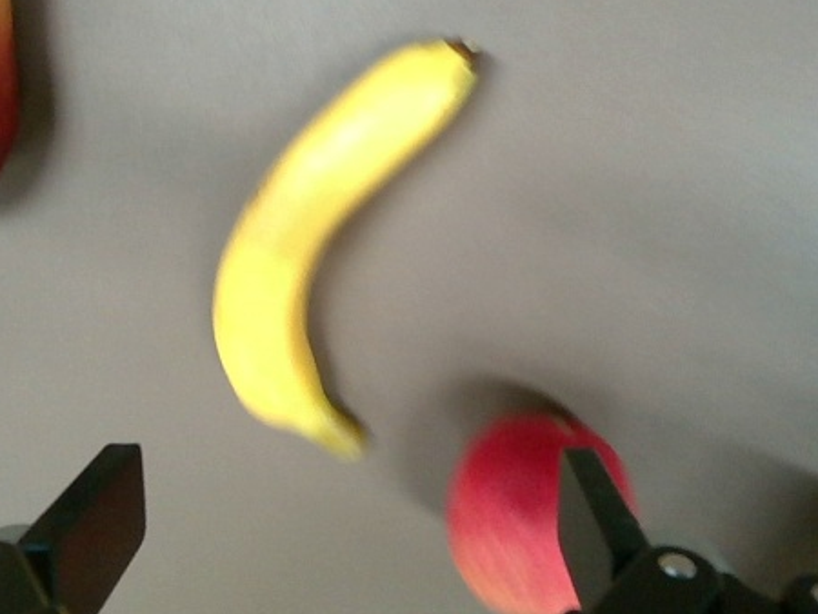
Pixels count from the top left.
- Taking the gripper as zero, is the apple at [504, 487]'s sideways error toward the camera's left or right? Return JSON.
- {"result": "right"}
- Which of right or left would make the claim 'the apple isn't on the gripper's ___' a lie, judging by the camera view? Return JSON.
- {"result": "right"}
